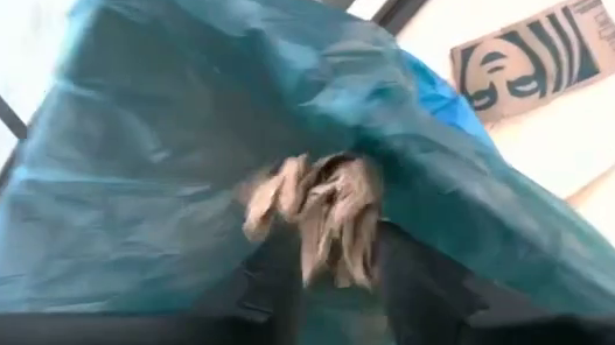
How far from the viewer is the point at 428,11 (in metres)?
0.290

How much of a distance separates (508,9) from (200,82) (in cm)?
25.9

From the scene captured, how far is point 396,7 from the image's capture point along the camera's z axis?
28.6 centimetres

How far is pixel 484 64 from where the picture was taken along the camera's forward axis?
10.97 inches

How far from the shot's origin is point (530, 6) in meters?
0.271

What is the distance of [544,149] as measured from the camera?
27.8 centimetres

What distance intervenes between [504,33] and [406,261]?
0.261 metres

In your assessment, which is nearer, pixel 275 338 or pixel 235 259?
pixel 275 338

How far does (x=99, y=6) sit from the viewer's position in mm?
98

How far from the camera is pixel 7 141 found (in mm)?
1499

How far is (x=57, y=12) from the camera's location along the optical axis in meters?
1.356

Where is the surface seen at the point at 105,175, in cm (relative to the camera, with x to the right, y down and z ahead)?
(-6.1, 0.1, 11.5)

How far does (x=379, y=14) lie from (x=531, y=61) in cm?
11.6

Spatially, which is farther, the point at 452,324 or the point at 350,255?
the point at 350,255

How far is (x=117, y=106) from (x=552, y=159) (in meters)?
0.290

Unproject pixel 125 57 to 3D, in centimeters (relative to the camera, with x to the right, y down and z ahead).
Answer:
(-5.0, -3.2, 10.5)

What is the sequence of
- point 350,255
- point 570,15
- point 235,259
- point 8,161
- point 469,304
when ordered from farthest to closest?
point 8,161
point 570,15
point 235,259
point 350,255
point 469,304

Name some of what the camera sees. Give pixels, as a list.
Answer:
- crumpled brown scrap (325, 213)
